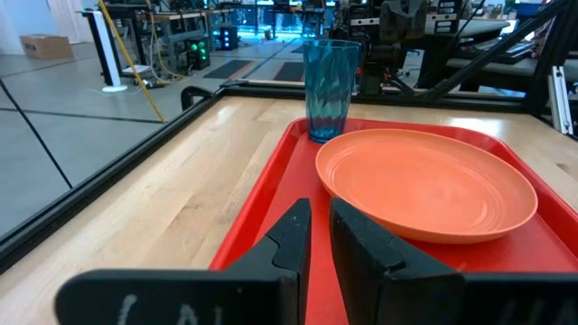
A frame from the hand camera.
- which closer to fingertip, the cup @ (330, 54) or the tray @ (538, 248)
= tray
- Camera-to-plate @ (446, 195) range (cm)?
= 36.7
- what sideways move puts the gripper in line with the plate (cm)? Count right as positive.
= +18.5
